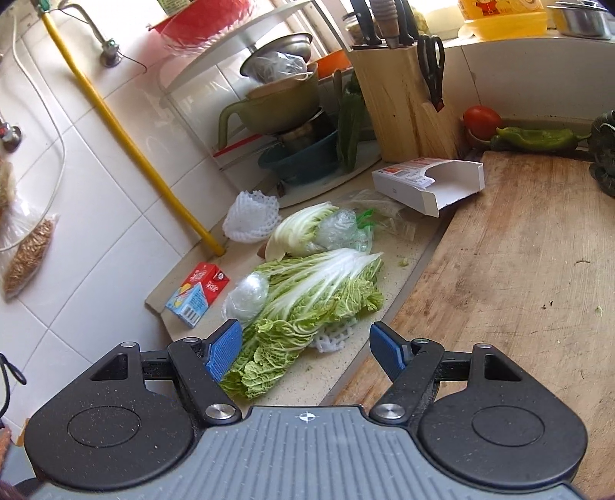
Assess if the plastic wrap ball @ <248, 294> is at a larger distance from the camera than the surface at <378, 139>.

No

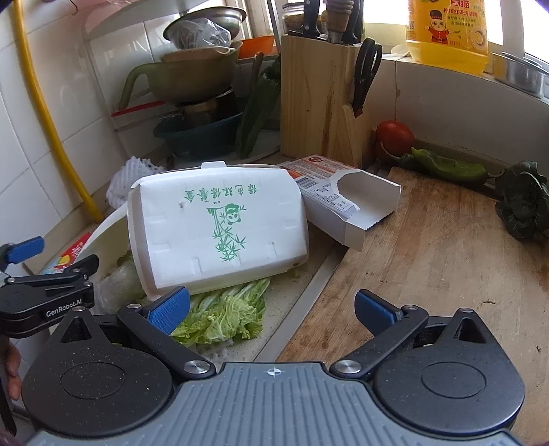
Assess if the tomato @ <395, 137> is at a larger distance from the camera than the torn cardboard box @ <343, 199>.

Yes

